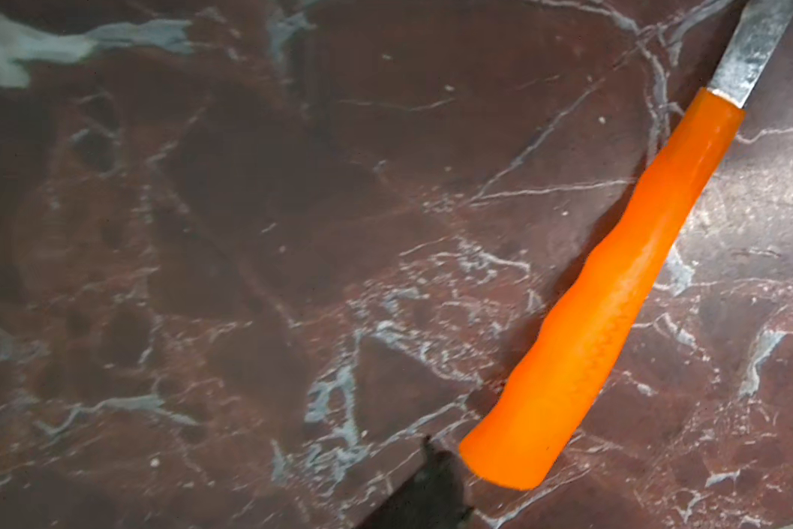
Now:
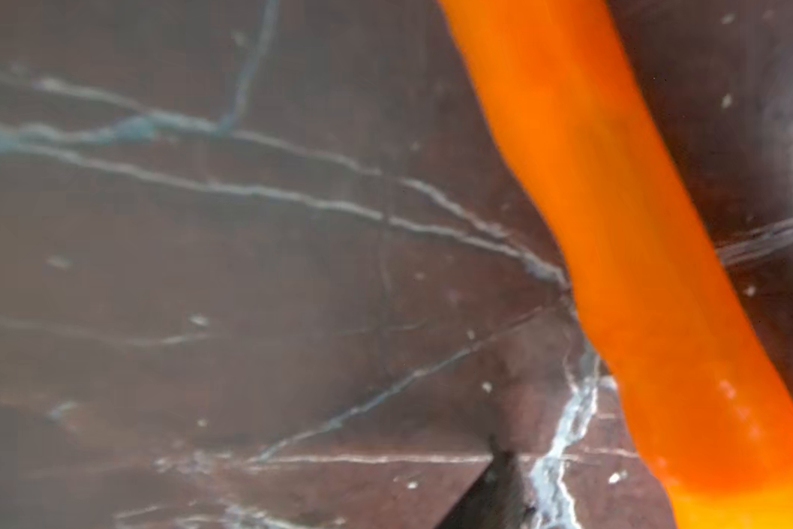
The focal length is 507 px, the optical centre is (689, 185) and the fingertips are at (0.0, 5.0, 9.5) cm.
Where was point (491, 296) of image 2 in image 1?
[598, 46]
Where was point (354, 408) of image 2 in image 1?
[529, 147]
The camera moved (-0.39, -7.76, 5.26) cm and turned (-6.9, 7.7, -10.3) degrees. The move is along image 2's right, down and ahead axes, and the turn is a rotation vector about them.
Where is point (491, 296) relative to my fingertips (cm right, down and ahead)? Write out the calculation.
Match in image 1: (598, 46)
Lens distortion: small
Corrected for the turn = (598, 46) rotated by (6.9, -7.7, 10.3) degrees = (555, -49)
Disparity in y = -49 - 296 = -345 px
Pixels from centre = -49 - 185 = -234 px
Depth = (focal length * move down - pixels from centre * move ahead) / disparity = (507 * (-7.76) - (-234) * 5.26) / (-345) = (-3934.32 - (-1230.84)) / (-345) = -2703.48 / (-345) = 7.8 cm
Right of the camera = (x - centre x) * depth / focal length = (491 - 689) * 7.8 / 507 = -3.0 cm
Down from the camera = (y - centre y) * depth / focal length = (296 - 185) * 7.8 / 507 = 1.7 cm
From the fingertips = (right, down, depth) - fingertips = (-3.0, 1.7, 7.8) - (0.0, 5.0, 9.5) = (-3.0, -3.3, -1.7) cm
If I closed now, would that point be between the fingertips? no
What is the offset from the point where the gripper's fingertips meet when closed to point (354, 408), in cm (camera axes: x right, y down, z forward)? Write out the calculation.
Match in image 1: (529, 147)
Lens distortion: small
Corrected for the turn = (529, 147) rotated by (6.9, -7.7, 10.3) degrees = (462, 44)
Disparity in y = 44 - 408 = -364 px
Pixels from centre = 44 - 185 = -141 px
Depth = (focal length * move down - pixels from centre * move ahead) / disparity = (507 * (-7.76) - (-141) * 5.26) / (-364) = (-3934.32 - (-741.66)) / (-364) = -3192.66 / (-364) = 8.8 cm
Right of the camera ≈ -5.8 cm
Down from the camera ≈ 3.6 cm
From the fingertips = (right, down, depth) - fingertips = (-5.8, 3.6, 8.8) - (0.0, 5.0, 9.5) = (-5.8, -1.4, -0.7) cm
If I closed now, would that point be between the fingertips? no
